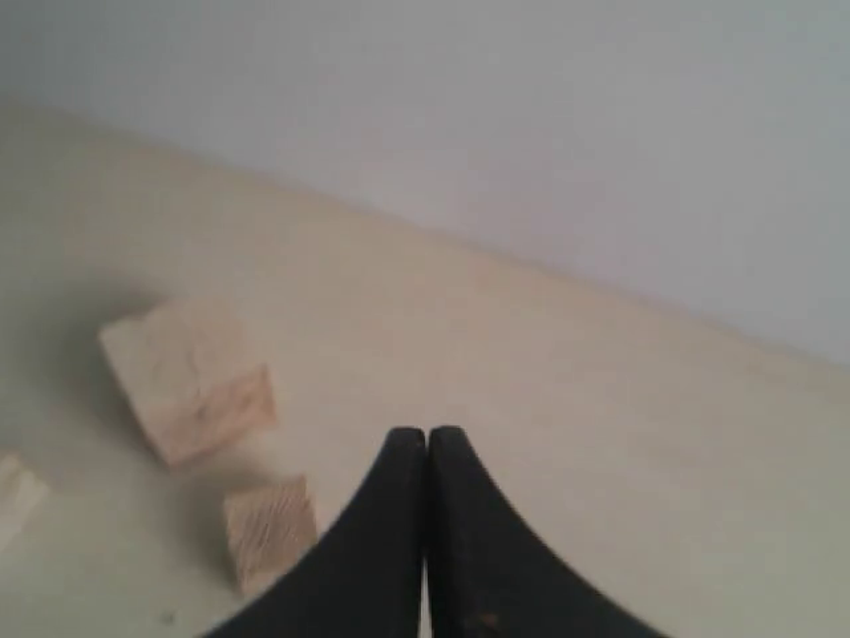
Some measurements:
Question: How far away is the largest cube at (193, 378) from the hand's fingertips? Answer in centimetres. Use a full sentence.
Answer: The gap from the gripper tips to the largest cube at (193, 378) is around 30.1 cm.

